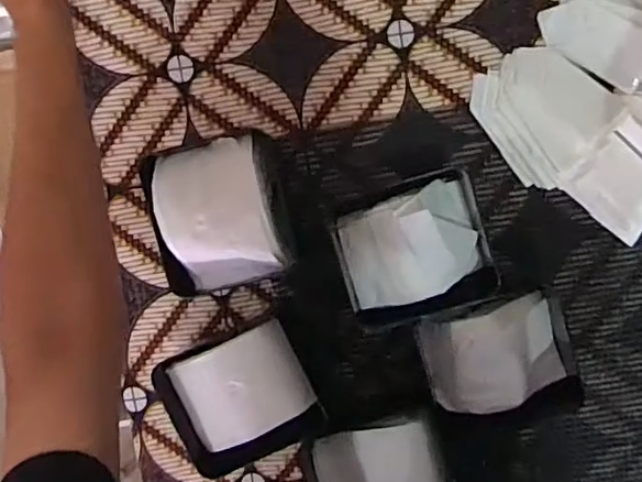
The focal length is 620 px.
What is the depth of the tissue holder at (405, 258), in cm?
57.3
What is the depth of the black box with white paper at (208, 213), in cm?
56.7
